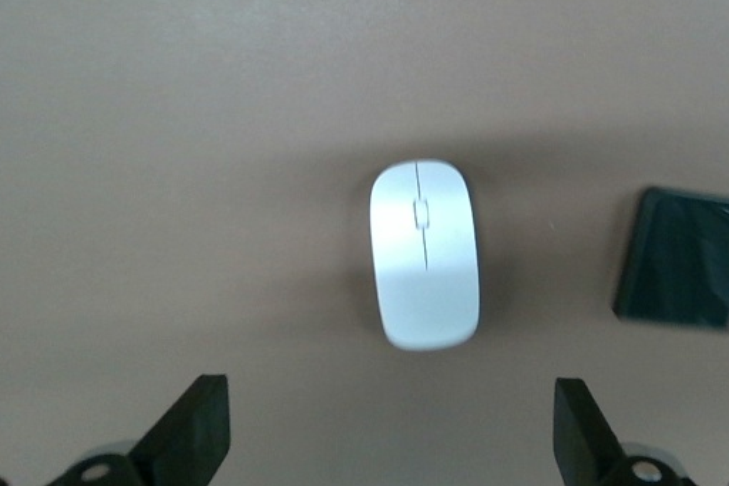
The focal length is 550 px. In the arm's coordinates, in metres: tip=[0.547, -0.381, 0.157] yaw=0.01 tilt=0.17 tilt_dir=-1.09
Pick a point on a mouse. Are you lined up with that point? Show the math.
Mouse: pixel (425, 252)
Spot straight below the gripper: (388, 231)
Gap right in the image: about 0.021 m
Gap up in the image: about -0.013 m
Image right, in the arm's axes = (cos(yaw), sin(yaw)) = (cos(0.01), sin(0.01)) = (1.000, 0.010)
Image up, in the arm's axes = (-sin(yaw), cos(yaw)) = (-0.010, 1.000)
Move = gap right * image right + gap up * image up = 0.021 * (1.000, 0.010) + (-0.013) * (-0.010, 1.000) = (0.021, -0.013) m
Goal = tip + move = (0.547, -0.381) + (0.021, -0.013) = (0.568, -0.394) m
Length of the move = sqrt(0.021^2 + (-0.013)^2) = 0.025 m
Lined up (within 0.02 m)? 0.025 >= 0.02, so no
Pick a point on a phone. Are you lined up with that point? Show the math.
Phone: pixel (684, 258)
Spot straight below the gripper: (388, 231)
Gap right in the image: about 0.180 m
Gap up in the image: about -0.029 m
Image right, in the arm's axes = (cos(yaw), sin(yaw)) = (cos(0.01), sin(0.01)) = (1.000, 0.010)
Image up, in the arm's axes = (-sin(yaw), cos(yaw)) = (-0.010, 1.000)
Move = gap right * image right + gap up * image up = 0.180 * (1.000, 0.010) + (-0.029) * (-0.010, 1.000) = (0.180, -0.027) m
Goal = tip + move = (0.547, -0.381) + (0.180, -0.027) = (0.727, -0.408) m
Length of the move = sqrt(0.180^2 + (-0.027)^2) = 0.182 m
Lined up (within 0.02 m)? 0.182 >= 0.02, so no
